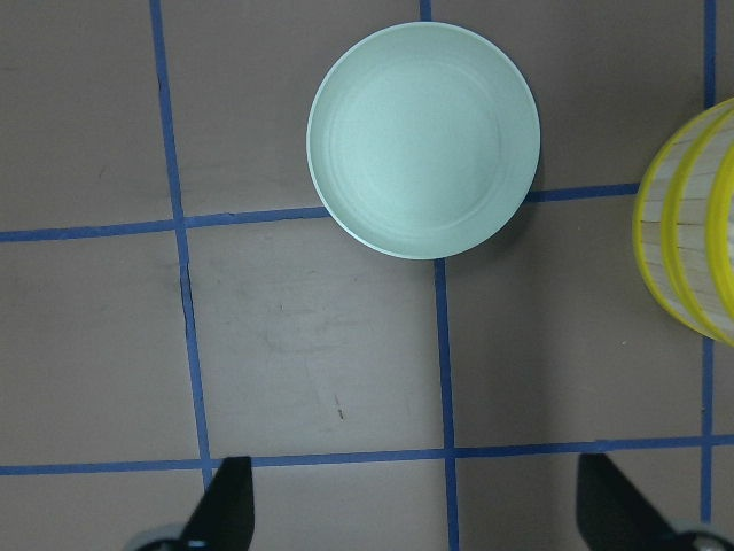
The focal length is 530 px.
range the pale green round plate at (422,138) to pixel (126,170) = 27.6 cm
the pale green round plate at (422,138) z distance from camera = 47.6 cm
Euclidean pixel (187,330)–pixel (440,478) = 28.3 cm
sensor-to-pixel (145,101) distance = 48.8 cm
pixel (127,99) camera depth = 48.8 cm
